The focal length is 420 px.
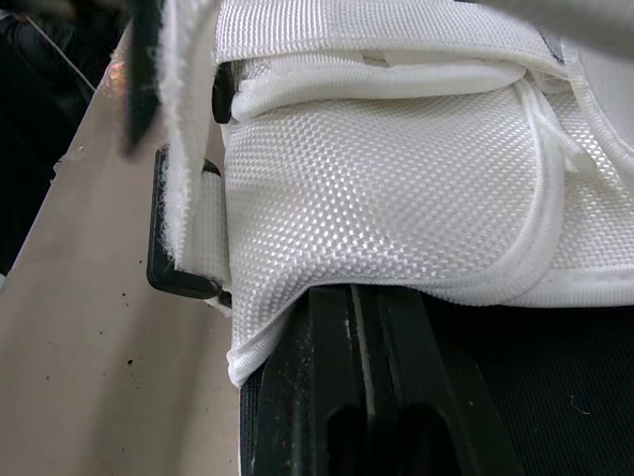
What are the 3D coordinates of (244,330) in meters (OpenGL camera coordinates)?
(-0.013, -0.017, -0.075)

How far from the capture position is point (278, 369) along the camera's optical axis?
61mm

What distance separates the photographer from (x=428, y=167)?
76mm

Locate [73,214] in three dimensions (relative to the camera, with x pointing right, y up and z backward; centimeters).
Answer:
(-10.8, 1.0, -18.4)

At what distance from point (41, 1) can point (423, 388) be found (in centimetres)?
19.8

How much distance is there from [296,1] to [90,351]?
0.397 feet

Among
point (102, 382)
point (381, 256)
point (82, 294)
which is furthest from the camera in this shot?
point (82, 294)

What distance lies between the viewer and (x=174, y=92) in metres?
0.07

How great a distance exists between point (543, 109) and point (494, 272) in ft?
0.15

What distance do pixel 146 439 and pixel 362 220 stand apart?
0.295 ft

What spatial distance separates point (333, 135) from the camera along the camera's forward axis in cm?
8.1

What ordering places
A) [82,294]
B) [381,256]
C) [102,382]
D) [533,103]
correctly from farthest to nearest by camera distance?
[82,294] → [102,382] → [533,103] → [381,256]

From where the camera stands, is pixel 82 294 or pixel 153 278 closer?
pixel 153 278

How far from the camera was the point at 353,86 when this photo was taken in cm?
8.5

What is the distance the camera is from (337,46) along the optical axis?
85 millimetres

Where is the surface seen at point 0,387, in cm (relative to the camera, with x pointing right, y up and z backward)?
(-10.4, -4.9, -13.6)

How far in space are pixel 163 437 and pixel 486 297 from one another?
0.09 metres

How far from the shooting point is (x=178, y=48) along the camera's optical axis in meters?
0.06

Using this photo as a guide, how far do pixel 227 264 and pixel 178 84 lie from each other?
0.03 m

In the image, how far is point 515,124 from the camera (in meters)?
0.09

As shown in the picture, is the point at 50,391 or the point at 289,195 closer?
the point at 289,195

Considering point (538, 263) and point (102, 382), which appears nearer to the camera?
point (538, 263)

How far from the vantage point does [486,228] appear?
7.0cm
